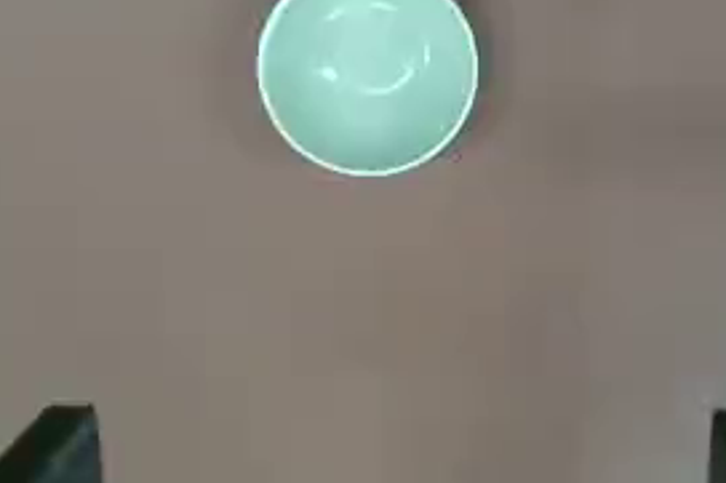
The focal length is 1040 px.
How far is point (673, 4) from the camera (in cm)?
62.0
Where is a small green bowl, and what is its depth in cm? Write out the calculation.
Location: (369, 57)
Edge pixels: (257, 68), (479, 68)
Size in the image = 479 - 257 = 222 px
Real size ≈ 12.3 cm
Distance = focal length * real size / size in the image = 1040 * 12.3 / 222 = 57.6 cm
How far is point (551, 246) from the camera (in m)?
0.647
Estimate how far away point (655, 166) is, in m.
0.640
